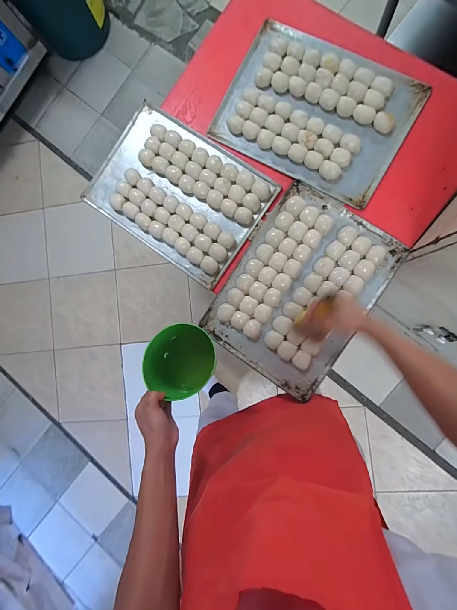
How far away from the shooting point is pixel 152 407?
489 mm

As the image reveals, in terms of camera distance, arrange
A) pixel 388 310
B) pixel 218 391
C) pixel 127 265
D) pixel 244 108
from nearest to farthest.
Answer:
pixel 244 108 < pixel 388 310 < pixel 218 391 < pixel 127 265

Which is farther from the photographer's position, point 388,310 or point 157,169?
point 388,310

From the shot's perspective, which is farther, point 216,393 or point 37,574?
point 37,574

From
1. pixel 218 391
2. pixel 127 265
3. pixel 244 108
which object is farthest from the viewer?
pixel 127 265

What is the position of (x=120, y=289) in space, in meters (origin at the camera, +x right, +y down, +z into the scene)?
(-0.579, -0.081, 1.509)

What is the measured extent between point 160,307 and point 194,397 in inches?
19.61

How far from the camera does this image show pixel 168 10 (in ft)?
4.84

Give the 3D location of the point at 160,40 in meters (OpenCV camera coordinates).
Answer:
(-0.360, -1.394, 1.490)

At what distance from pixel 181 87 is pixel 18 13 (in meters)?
1.23

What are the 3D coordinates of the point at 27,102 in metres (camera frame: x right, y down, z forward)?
(-1.127, -1.134, 1.582)

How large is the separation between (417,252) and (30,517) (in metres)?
2.23

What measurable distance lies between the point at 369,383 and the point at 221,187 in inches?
45.93

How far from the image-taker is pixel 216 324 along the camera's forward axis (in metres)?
0.74

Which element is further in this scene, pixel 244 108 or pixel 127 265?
pixel 127 265

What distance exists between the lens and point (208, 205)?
75.2 cm

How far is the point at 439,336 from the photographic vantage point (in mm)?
1017

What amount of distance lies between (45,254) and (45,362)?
0.59m

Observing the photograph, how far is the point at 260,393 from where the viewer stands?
1.38 meters

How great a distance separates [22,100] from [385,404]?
2.48 m

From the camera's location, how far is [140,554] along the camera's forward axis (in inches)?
15.33

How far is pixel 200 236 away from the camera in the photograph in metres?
0.74

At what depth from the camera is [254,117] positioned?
72.4cm
